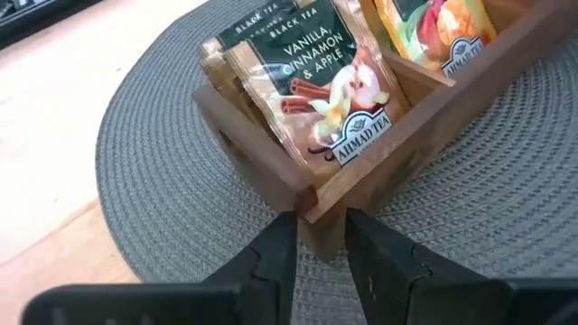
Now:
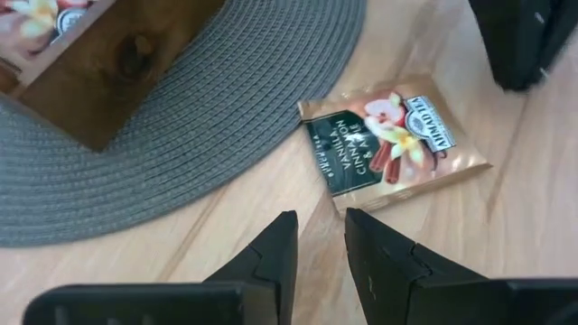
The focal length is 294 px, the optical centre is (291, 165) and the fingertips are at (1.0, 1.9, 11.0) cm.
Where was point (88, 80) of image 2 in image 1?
[363, 197]
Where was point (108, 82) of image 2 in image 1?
[374, 196]
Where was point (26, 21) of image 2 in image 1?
[320, 120]
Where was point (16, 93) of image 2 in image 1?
[313, 217]
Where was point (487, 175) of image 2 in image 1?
out of view
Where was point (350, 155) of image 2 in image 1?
out of view
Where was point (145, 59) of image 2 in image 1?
[409, 170]
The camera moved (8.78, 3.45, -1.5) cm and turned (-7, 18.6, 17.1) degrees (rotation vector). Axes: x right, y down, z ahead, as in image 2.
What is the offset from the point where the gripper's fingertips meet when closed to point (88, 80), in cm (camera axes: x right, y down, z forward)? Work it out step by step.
In image 1: (363, 197)
Lens distortion: small
With the camera's turn undone = (363, 197) rotated by (7, -18.6, -17.1) degrees = (268, 153)
Shift in x = 268 - 88 = 180 px
Pixels from centre = 268 - 291 = -23 px
Depth = (focal length * move right - pixels from centre * move ahead) / shift = (294 * 8.78 - (-23) * (-1.5)) / 180 = (2581.32 - 34.5) / 180 = 2546.82 / 180 = 14.1 cm
Right of the camera ≈ -9.9 cm
Down from the camera ≈ -4.2 cm
Offset = (right, down, depth) - fingertips = (-9.9, -4.2, 14.1) - (1.0, 1.9, 11.0) = (-10.9, -6.1, 3.1) cm
If I closed now, would that point be between the fingertips? no
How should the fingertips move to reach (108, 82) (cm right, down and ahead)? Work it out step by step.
In image 1: (374, 196)
Lens distortion: small
With the camera's turn undone = (374, 196) rotated by (7, -18.6, -17.1) degrees = (278, 149)
Shift in x = 278 - 108 = 170 px
Pixels from centre = 278 - 291 = -13 px
Depth = (focal length * move right - pixels from centre * move ahead) / shift = (294 * 8.78 - (-13) * (-1.5)) / 170 = (2581.32 - 19.5) / 170 = 2561.82 / 170 = 15.1 cm
Right of the camera = (x - centre x) * depth / focal length = (108 - 291) * 15.1 / 294 = -9.4 cm
Down from the camera = (y - centre y) * depth / focal length = (82 - 165) * 15.1 / 294 = -4.3 cm
Offset = (right, down, depth) - fingertips = (-9.4, -4.3, 15.1) - (1.0, 1.9, 11.0) = (-10.4, -6.2, 4.1) cm
If I closed now, would that point be between the fingertips? no
